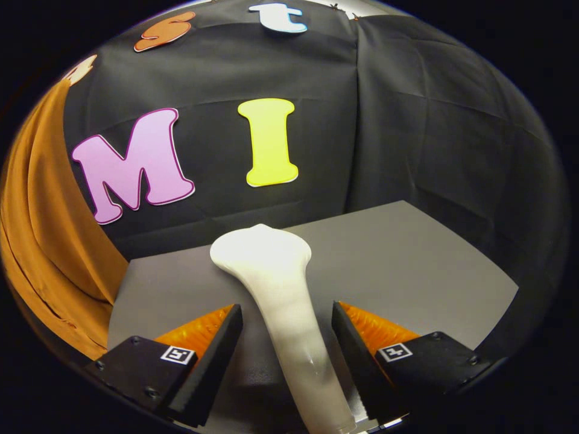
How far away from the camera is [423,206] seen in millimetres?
611

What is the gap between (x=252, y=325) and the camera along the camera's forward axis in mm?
152

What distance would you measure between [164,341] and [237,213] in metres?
0.603

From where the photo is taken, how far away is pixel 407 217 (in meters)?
0.276

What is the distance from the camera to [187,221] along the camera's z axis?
0.592 m

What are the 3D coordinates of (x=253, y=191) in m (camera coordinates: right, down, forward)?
(-0.121, -0.096, 0.644)

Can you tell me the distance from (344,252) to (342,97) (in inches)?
26.60

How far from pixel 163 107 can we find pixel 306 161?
51.6 centimetres

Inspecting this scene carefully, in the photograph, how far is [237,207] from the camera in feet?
2.125

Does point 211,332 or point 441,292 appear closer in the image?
point 211,332

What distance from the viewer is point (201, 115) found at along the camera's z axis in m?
0.451

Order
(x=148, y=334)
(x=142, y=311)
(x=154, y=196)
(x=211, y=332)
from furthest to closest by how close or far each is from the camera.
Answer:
(x=154, y=196), (x=142, y=311), (x=148, y=334), (x=211, y=332)

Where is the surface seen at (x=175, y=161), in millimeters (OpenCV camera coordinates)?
(-329, -189, 484)

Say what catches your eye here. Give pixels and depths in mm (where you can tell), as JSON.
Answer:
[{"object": "orange-brown garment", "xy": [47, 229]}, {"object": "white garment steamer", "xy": [262, 253]}, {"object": "grey table", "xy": [416, 259], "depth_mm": 204}]

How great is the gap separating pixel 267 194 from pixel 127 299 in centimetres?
56.4

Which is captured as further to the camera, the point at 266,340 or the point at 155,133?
the point at 155,133

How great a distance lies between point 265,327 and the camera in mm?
150

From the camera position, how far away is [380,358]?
2.33 inches
